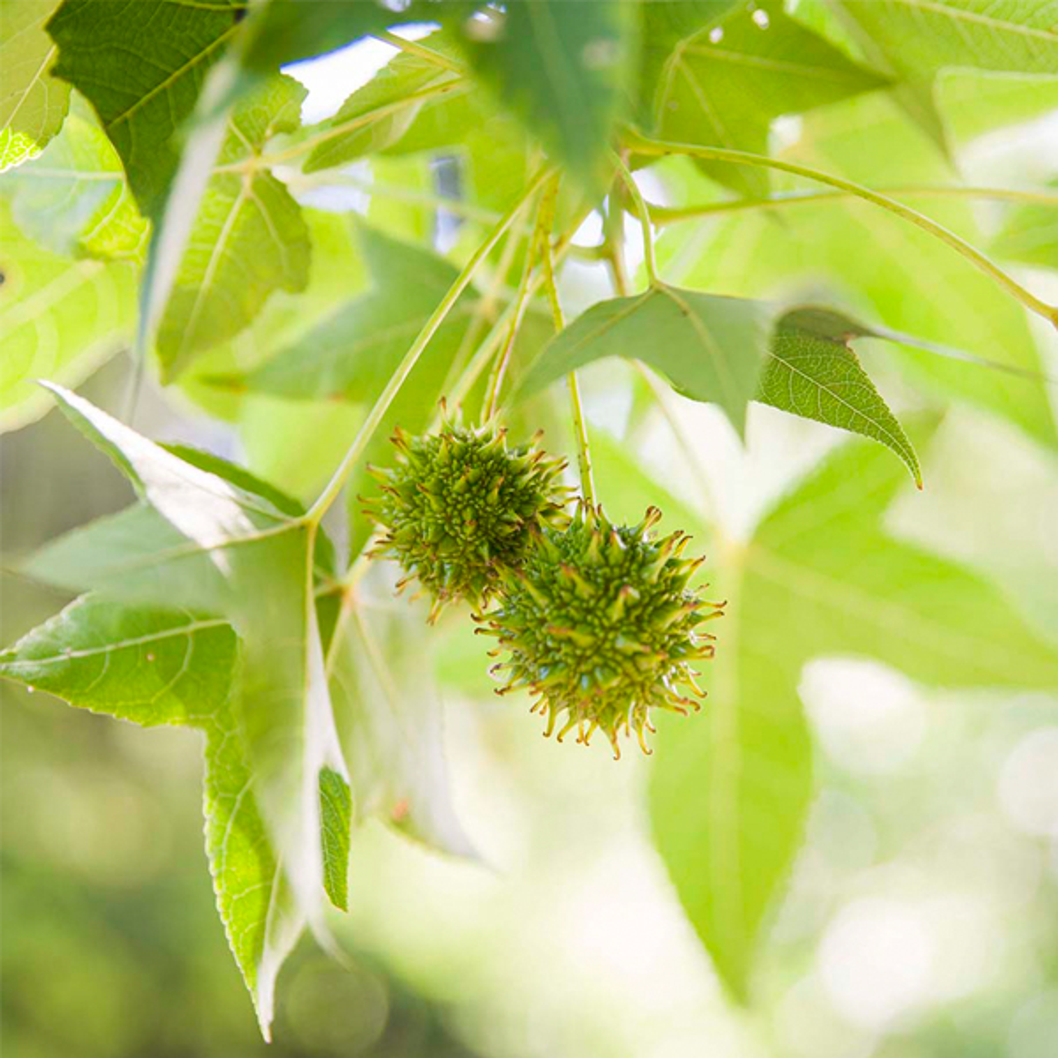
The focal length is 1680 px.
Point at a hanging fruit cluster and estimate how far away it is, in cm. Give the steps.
Position in the image: (547, 581)
Edges: (395, 443), (695, 707)
Apparent span = √((695 − 395)² + (707 − 443)²) = 400 px
Actual span ≈ 5.9 cm
Depth = focal length × actual span ÷ apparent span = 1680 × 5.9 ÷ 400 = 24.8 cm
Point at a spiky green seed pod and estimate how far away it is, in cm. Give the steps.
Position in the image: (603, 626)
Edges: (600, 508), (616, 755)
Apparent span = √((616 − 600)² + (755 − 508)²) = 248 px
Actual span ≈ 3.6 cm
Depth = focal length × actual span ÷ apparent span = 1680 × 3.6 ÷ 248 = 24.4 cm
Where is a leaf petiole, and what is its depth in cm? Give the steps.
Position in the image: (418, 351)
Edges: (309, 521), (545, 168)
Apparent span = √((545 − 309)² + (521 − 168)²) = 425 px
Actual span ≈ 6.3 cm
Depth = focal length × actual span ÷ apparent span = 1680 × 6.3 ÷ 425 = 24.9 cm
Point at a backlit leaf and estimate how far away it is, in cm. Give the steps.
Position in the image: (258, 623)
Edges: (73, 395), (316, 919)
Apparent span = √((316 − 73)² + (919 − 395)²) = 578 px
Actual span ≈ 8.0 cm
Depth = focal length × actual span ÷ apparent span = 1680 × 8.0 ÷ 578 = 23.3 cm
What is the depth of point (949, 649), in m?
0.324
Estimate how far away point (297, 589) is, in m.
0.248
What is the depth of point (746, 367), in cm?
19.2
